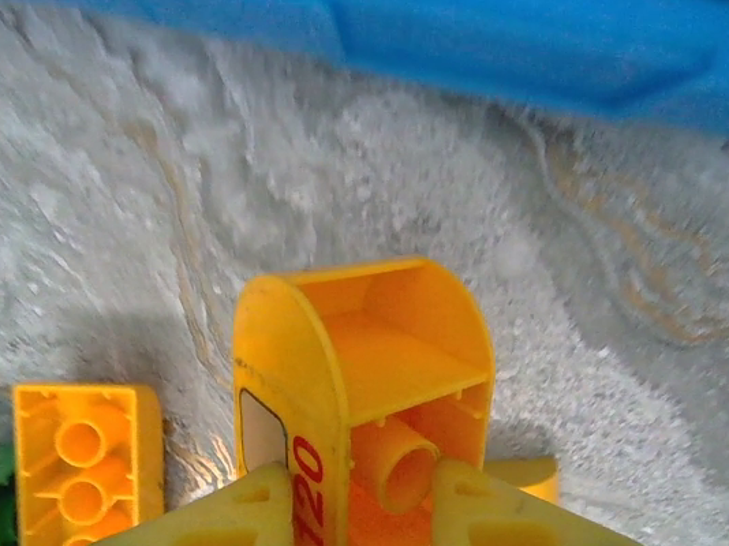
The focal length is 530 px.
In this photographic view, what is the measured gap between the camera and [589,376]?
15.9 cm

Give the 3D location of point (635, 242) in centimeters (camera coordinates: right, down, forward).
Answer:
(8.0, -0.9, 15.8)

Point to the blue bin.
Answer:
[463,33]

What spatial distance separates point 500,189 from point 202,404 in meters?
0.108

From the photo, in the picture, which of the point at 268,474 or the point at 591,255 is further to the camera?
the point at 591,255

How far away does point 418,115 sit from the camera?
0.154m

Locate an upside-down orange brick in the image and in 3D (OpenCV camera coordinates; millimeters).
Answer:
[81,477], at (-75, 54, 136)

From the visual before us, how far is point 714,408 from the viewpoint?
0.161m

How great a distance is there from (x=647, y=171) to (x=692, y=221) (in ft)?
0.066

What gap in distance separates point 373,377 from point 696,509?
13.8 centimetres

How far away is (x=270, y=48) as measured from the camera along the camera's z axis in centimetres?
15.2

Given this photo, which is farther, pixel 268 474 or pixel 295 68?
pixel 295 68

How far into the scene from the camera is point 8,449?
0.151 m

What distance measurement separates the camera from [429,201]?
15.6cm

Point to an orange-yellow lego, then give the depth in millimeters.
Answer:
(367, 374), 87 millimeters

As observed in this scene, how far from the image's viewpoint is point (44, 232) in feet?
0.504

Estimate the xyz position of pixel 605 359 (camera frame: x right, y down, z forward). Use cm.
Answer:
(7.2, 2.6, 15.9)

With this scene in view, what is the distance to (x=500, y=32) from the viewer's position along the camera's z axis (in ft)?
0.330

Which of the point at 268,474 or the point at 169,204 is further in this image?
the point at 169,204

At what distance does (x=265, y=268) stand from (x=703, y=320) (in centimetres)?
13.1
